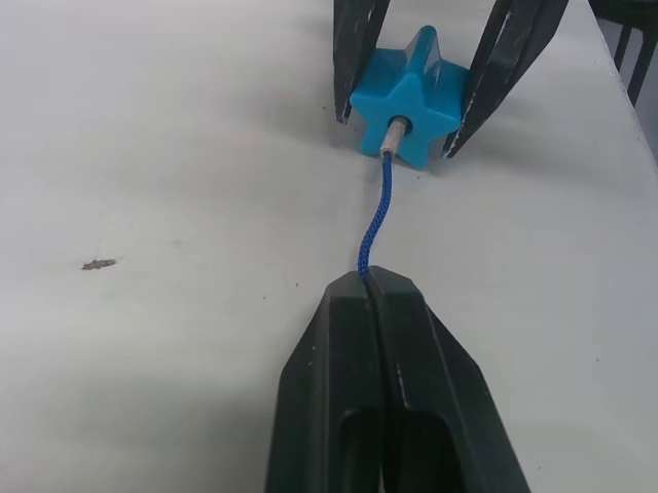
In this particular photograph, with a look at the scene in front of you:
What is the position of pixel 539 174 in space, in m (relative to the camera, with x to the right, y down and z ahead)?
(0.070, -0.022, 0.133)

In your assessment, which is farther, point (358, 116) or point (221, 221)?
point (358, 116)

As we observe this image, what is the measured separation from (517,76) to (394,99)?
3.4 centimetres

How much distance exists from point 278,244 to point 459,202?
5.7cm

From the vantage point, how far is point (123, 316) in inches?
3.66

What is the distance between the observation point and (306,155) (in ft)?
0.421

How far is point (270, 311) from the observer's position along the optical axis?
0.095m

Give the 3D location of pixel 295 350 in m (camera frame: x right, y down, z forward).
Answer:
(-0.005, 0.019, 0.071)

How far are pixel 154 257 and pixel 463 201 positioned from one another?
89mm

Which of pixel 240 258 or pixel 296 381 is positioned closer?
pixel 296 381

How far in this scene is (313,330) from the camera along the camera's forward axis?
74 mm

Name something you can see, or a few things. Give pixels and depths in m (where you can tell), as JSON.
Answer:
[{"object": "dark-blue lace", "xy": [374, 221]}, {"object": "cyan star-shaped block", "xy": [410, 97], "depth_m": 0.112}]

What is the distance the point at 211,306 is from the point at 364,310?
1.59 inches

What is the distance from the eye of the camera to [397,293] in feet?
0.249

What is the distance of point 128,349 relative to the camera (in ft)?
0.291

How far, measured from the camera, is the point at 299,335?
93mm

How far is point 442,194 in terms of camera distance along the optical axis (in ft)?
0.412

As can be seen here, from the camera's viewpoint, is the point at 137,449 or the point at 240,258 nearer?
the point at 137,449
